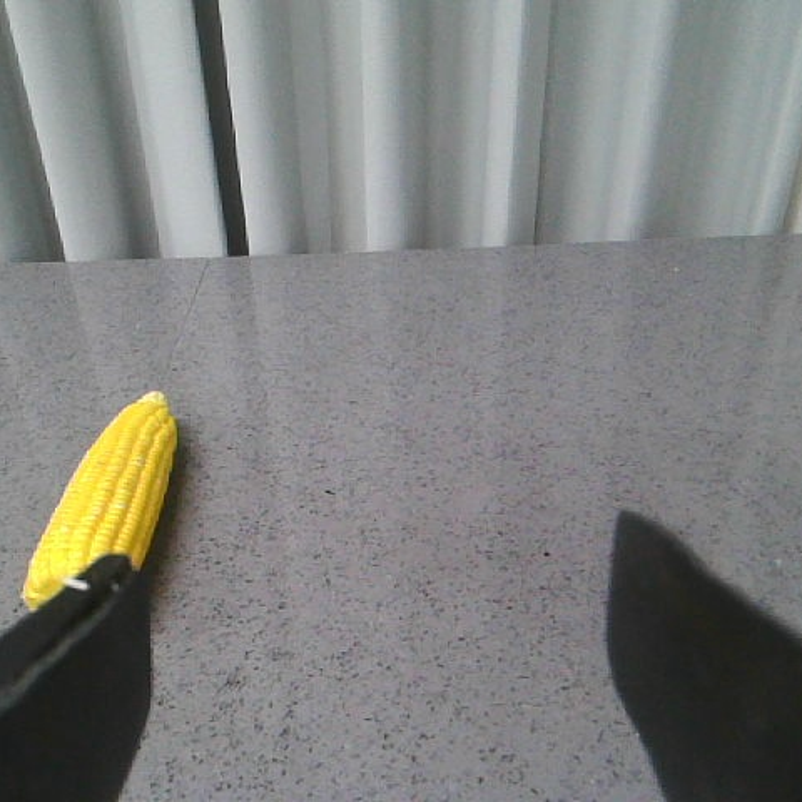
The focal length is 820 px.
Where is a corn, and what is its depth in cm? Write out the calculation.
Location: (107, 513)
Edge pixels: (67, 486), (152, 528)
Size in pixels = √((152 - 67)² + (528 - 486)²) = 95 px
Actual size ≈ 4.7 cm
Depth = focal length · actual size / size in pixels = 820 · 4.7 / 95 = 40.6 cm
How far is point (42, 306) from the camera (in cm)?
69.5
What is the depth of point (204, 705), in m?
0.353
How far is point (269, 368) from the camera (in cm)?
59.4
